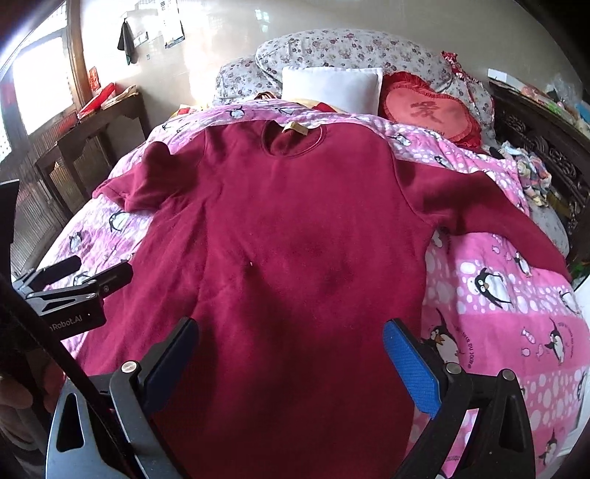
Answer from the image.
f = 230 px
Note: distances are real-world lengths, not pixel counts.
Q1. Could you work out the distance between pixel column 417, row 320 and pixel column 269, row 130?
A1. roughly 35 centimetres

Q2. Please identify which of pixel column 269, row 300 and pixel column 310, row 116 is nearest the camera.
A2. pixel column 269, row 300

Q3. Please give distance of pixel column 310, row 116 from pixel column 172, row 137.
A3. roughly 32 centimetres

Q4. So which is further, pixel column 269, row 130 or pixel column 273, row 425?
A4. pixel column 269, row 130

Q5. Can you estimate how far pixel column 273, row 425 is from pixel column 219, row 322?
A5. roughly 10 centimetres

